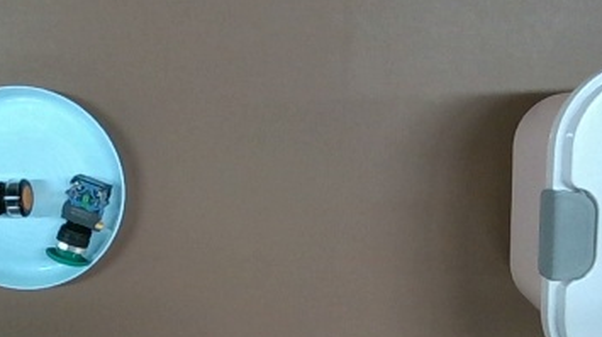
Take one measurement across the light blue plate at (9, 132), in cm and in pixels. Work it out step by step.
Actual size ≈ 18.3 cm
Edge pixels: (22, 87), (22, 288)
Apparent size = 288 - 87 = 201 px
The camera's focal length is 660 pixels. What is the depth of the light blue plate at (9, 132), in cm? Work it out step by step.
Depth = focal length × actual size / apparent size = 660 × 18.3 / 201 = 60.1 cm
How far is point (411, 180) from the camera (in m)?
0.603
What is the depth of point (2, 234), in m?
0.609
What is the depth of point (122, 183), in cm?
58.4
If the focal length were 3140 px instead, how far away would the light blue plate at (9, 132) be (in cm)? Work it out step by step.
Depth = focal length × actual size / apparent size = 3140 × 18.3 / 201 = 285.9 cm
